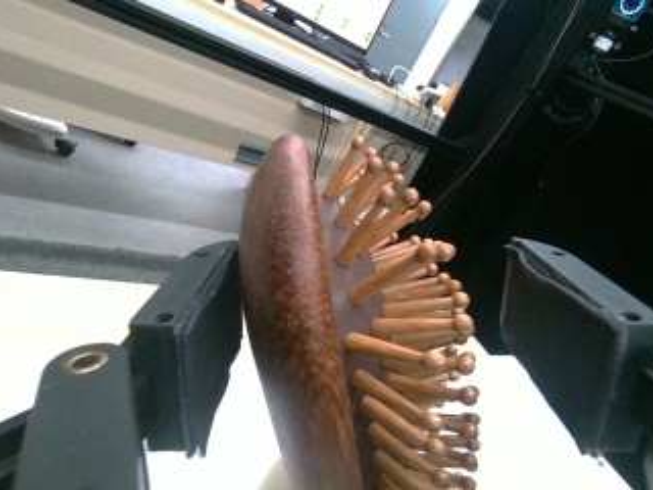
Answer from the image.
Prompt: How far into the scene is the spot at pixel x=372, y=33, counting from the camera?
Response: The depth is 1644 millimeters.

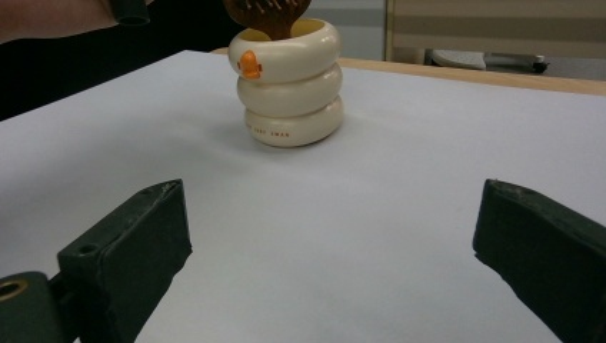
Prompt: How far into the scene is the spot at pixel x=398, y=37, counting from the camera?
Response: The depth is 1426 millimeters.

